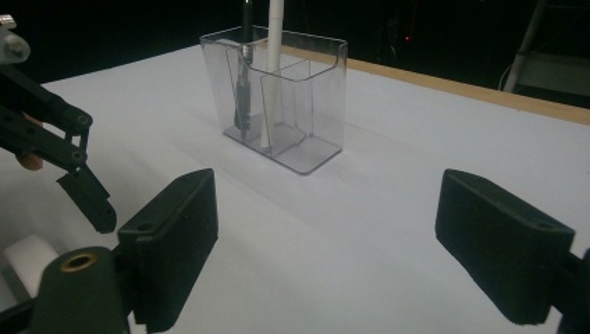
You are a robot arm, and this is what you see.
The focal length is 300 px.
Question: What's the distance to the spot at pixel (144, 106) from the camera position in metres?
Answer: About 0.411 metres

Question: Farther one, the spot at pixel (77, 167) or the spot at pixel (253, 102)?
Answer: The spot at pixel (253, 102)

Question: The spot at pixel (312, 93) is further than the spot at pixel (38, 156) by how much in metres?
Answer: About 0.066 metres

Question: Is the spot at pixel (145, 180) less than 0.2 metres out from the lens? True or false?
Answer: False

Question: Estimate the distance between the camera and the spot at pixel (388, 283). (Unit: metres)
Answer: About 0.178 metres

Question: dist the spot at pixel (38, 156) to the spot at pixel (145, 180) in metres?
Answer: About 0.112 metres

